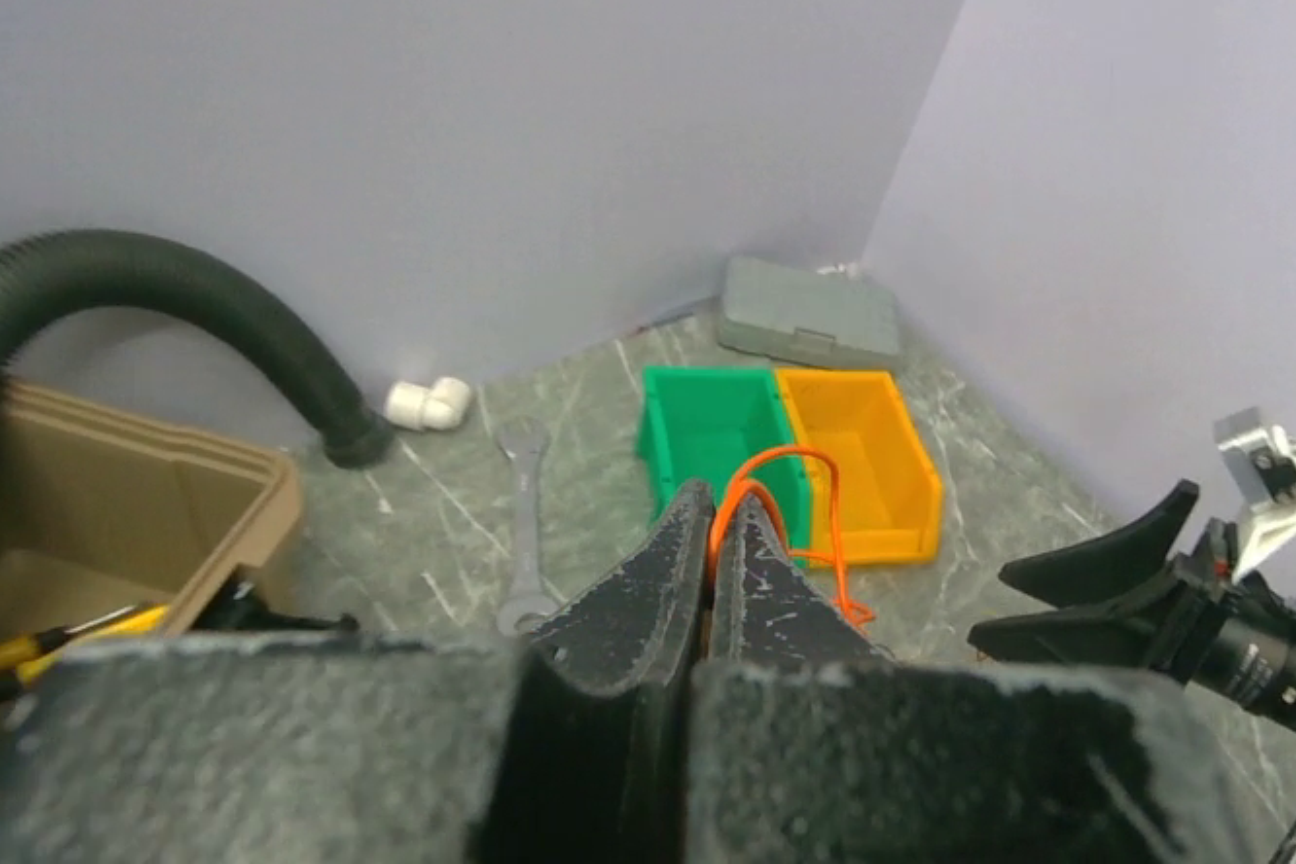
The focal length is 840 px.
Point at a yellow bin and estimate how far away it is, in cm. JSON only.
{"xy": [845, 407], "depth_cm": 81.7}
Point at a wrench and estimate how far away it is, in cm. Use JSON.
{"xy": [524, 450], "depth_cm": 73.1}
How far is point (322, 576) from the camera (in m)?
0.611
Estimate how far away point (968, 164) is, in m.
0.906
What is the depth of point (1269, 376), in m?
0.741
